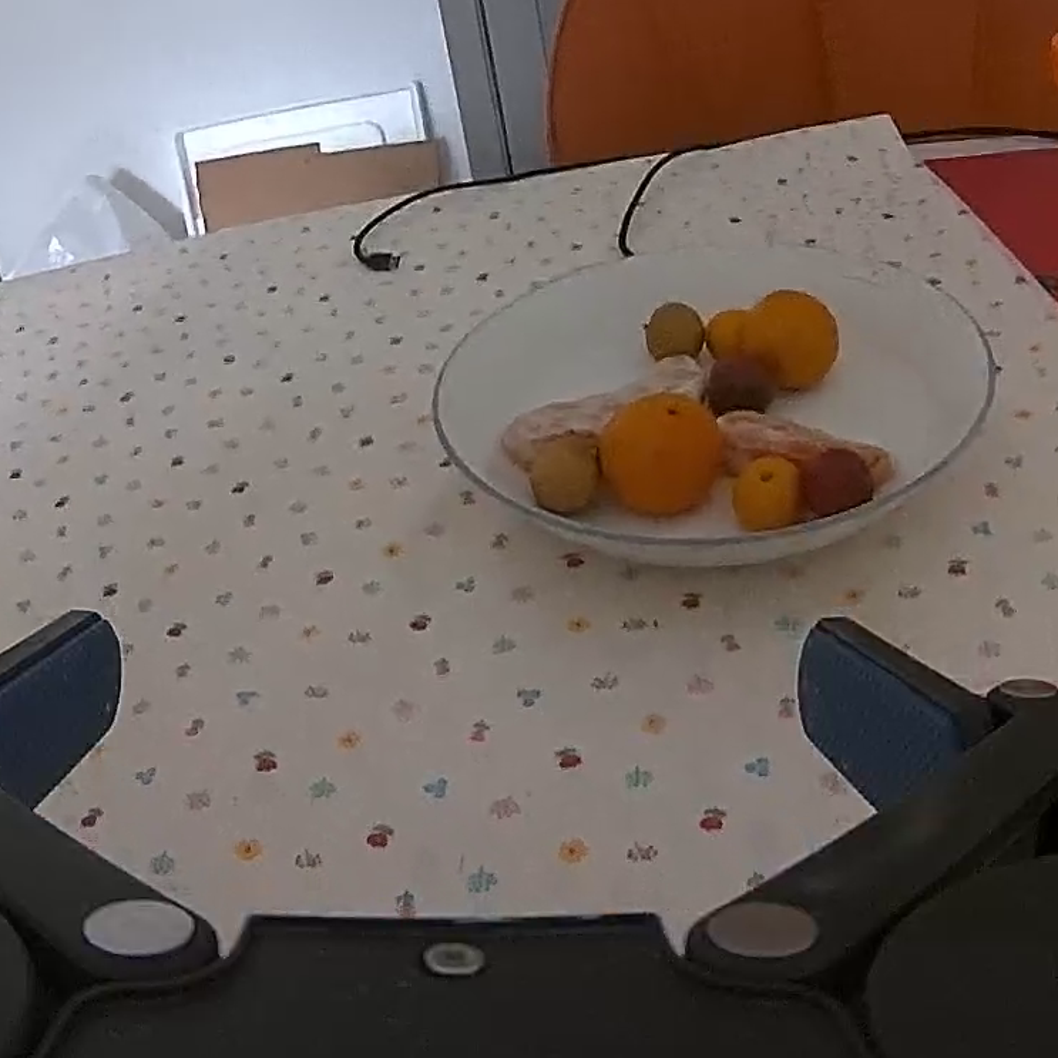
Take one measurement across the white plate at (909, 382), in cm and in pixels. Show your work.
Real size ≈ 19.7 cm
Edge pixels: (435, 421), (991, 397)
Size in the image = √((991 − 435)² + (421 − 397)²) = 557 px
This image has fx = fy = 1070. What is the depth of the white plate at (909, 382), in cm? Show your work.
Depth = focal length × real size ÷ size in the image = 1070 × 19.7 ÷ 557 = 37.8 cm
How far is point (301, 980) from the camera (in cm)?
5.2
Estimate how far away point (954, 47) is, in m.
0.787
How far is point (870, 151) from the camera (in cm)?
62.7
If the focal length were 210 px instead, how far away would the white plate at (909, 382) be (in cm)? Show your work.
Depth = focal length × real size ÷ size in the image = 210 × 19.7 ÷ 557 = 7.4 cm
